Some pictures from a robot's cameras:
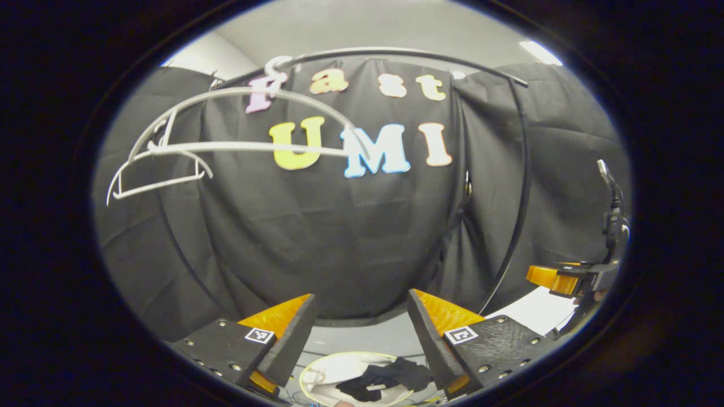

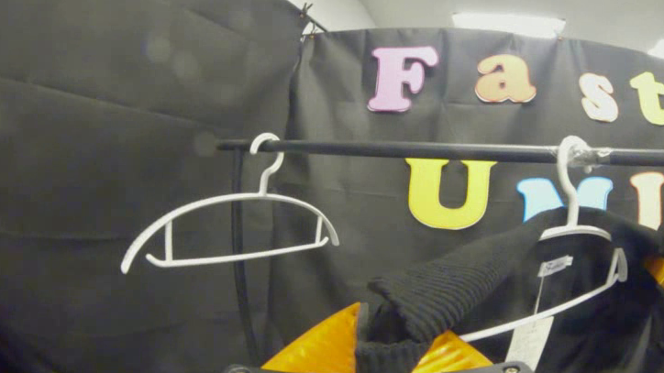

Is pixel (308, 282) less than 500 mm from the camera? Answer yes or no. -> no
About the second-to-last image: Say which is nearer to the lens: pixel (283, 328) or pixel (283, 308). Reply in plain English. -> That would be pixel (283, 328).
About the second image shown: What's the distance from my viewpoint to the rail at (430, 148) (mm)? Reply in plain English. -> Roughly 285 mm.
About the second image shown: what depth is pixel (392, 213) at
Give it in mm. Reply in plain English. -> I'd say 957 mm.
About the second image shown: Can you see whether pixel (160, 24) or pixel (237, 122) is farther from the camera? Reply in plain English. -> Pixel (237, 122), by depth.
